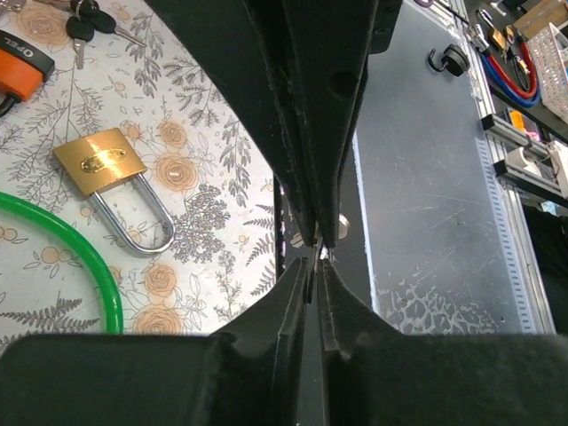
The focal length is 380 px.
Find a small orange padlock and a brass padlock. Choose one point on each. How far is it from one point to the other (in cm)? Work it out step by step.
Small orange padlock: at (6, 66), depth: about 29.3 cm
Brass padlock: at (100, 160), depth: about 31.6 cm
Offset in the image plane: about 9.2 cm
Depth offset = 31.6 - 29.3 = 2.3 cm
Distance = sqrt(offset in the image plane^2 + depth offset^2) = sqrt(9.2^2 + 2.3^2) = 9.5 cm
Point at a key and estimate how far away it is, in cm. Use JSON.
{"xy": [105, 24], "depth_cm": 37.1}
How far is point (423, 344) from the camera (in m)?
0.03
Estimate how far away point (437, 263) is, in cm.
56.1
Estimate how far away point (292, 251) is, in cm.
41.8
